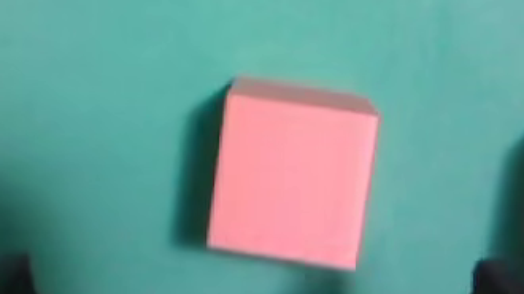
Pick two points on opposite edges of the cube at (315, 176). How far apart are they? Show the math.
Physical span ≈ 3.0 cm
Opposite edges: (218, 162), (369, 185)
Span in the image = √((369 − 218)² + (185 − 162)²) = 153 px
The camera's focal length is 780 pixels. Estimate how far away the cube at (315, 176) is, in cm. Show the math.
Distance from the camera = focal length × physical span / span in the image = 780 × 3.0 / 153 = 15.3 cm
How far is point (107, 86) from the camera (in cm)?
18.0
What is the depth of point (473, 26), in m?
0.175
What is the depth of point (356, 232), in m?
0.153
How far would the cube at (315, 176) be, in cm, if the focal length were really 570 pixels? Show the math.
Distance from the camera = focal length × physical span / span in the image = 570 × 3.0 / 153 = 11.2 cm
